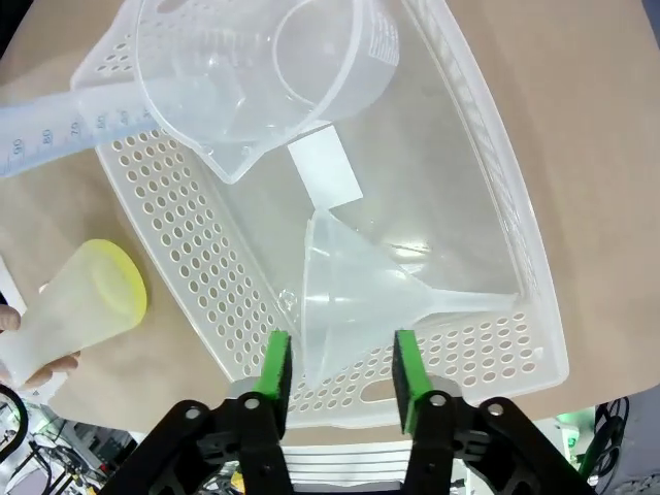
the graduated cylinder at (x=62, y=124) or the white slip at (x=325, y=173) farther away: the white slip
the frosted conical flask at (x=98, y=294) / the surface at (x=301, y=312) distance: 0.190 meters
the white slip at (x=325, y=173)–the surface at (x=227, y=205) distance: 0.086 meters
